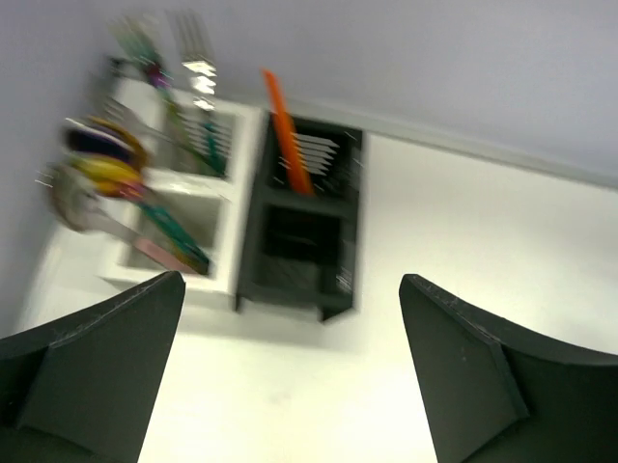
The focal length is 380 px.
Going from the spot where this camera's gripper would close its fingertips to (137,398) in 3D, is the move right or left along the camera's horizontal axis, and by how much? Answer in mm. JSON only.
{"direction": "left", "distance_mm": 44}

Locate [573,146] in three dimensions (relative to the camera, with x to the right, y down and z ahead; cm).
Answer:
(40.1, -13.7, 55.9)

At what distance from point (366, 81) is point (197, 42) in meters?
0.249

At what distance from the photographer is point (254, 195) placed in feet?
1.136

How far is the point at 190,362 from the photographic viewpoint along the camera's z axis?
0.414 meters

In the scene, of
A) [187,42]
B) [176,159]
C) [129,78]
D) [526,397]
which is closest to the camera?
[526,397]

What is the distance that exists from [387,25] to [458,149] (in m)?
0.228

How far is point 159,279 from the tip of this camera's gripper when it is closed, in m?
0.049

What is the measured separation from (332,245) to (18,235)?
34.9cm

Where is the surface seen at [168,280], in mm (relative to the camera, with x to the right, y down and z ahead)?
(-50, 16, 136)

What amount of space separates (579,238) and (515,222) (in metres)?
0.104

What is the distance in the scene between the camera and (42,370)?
71mm

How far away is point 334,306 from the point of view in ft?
1.076

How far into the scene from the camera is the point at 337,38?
0.448 m

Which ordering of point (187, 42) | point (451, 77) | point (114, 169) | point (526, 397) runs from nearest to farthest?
point (526, 397), point (114, 169), point (187, 42), point (451, 77)

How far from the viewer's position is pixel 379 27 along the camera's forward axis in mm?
427

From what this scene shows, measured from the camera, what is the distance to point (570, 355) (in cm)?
6.7

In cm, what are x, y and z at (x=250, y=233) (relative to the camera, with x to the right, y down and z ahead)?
(-4.8, -0.3, 33.4)

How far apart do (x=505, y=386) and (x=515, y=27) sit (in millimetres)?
459

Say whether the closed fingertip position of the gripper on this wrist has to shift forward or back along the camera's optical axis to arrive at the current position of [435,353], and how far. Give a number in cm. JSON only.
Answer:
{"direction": "back", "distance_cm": 3.9}

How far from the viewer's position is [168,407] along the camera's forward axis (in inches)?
15.58

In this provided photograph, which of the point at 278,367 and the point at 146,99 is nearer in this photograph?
the point at 278,367

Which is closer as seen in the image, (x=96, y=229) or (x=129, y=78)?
(x=96, y=229)

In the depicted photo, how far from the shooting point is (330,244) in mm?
396

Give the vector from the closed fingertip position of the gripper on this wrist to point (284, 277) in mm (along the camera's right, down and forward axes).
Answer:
(-19, 30, 298)

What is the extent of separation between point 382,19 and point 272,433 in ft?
1.545
